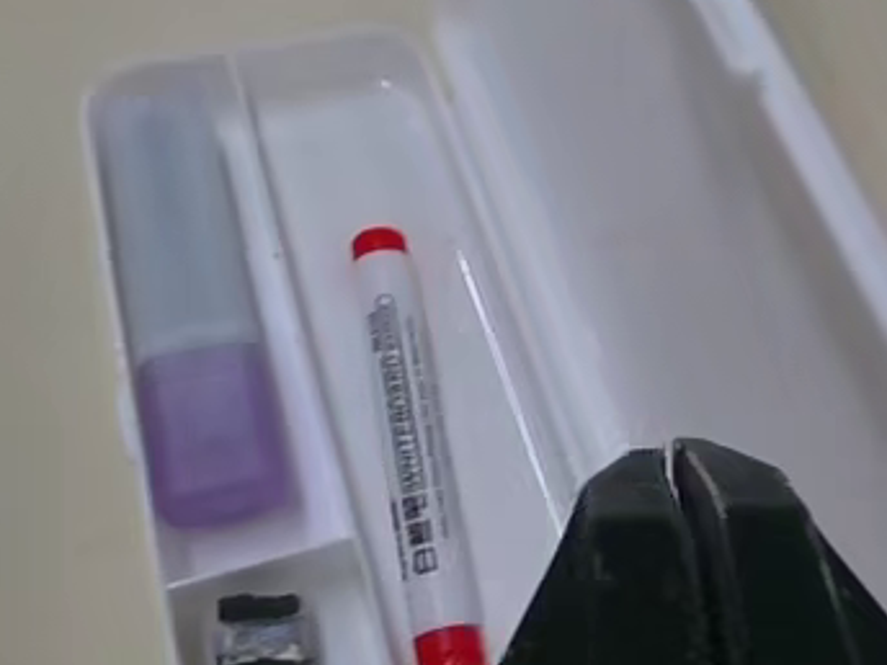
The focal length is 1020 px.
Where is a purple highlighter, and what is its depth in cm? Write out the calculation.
Pixel: (207, 400)
Edge pixels: (125, 319), (252, 298)
Span in the image = √((252 − 125)² + (319 − 298)²) = 129 px
True span ≈ 2.8 cm
Depth = focal length × true span / span in the image = 1020 × 2.8 / 129 = 22.1 cm
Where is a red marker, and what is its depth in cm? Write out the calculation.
Pixel: (442, 599)
Edge pixels: (393, 519), (454, 508)
Span in the image = √((454 − 393)² + (519 − 508)²) = 62 px
True span ≈ 1.3 cm
Depth = focal length × true span / span in the image = 1020 × 1.3 / 62 = 21.4 cm
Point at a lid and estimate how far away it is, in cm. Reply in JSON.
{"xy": [700, 269], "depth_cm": 18.1}
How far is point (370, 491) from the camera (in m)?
0.226
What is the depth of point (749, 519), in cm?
7.6
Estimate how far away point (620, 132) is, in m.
0.200
